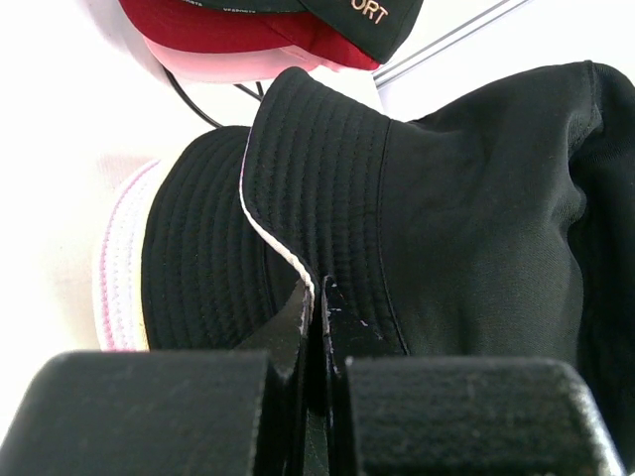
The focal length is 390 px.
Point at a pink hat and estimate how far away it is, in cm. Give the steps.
Location: (230, 68)
Opposite edges: (156, 58), (340, 69)
Size in pixels = √((340 − 156)² + (69 − 58)²) = 184 px
Actual size ≈ 14.9 cm
Depth = focal length × actual size ÷ size in pixels = 390 × 14.9 ÷ 184 = 31.6 cm
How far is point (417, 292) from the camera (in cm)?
13.3
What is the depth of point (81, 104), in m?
0.274
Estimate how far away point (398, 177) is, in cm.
15.2
